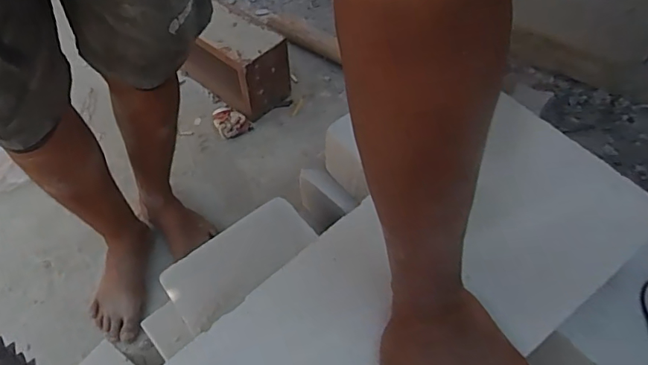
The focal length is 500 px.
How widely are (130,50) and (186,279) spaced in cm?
30.1

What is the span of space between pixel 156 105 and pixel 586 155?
2.019ft

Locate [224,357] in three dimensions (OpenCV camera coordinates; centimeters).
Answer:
(-9.7, 16.7, 48.4)

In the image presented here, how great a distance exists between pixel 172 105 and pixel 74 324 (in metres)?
0.48

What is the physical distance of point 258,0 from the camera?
156.7 centimetres

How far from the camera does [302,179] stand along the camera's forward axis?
2.621 feet

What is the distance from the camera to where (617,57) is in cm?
124.5

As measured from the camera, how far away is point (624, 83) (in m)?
1.27

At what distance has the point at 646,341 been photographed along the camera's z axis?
542 millimetres

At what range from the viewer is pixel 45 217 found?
42.27 inches

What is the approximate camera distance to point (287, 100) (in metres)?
1.30

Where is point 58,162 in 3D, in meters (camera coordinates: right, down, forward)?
(-0.392, -0.030, 0.708)

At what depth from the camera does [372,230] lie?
0.50m

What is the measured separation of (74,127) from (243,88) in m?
0.48

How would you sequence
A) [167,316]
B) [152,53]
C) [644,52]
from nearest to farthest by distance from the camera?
[152,53], [167,316], [644,52]

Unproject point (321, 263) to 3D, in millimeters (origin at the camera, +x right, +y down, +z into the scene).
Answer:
(-4, 81, 508)

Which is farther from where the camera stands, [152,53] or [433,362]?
[152,53]

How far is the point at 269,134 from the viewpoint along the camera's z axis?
47.88 inches

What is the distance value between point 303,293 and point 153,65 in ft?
1.18

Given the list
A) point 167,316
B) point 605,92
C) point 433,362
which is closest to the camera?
point 433,362

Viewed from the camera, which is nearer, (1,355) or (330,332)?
(1,355)

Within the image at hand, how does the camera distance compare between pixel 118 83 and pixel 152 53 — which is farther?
pixel 118 83

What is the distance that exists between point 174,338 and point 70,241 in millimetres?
469
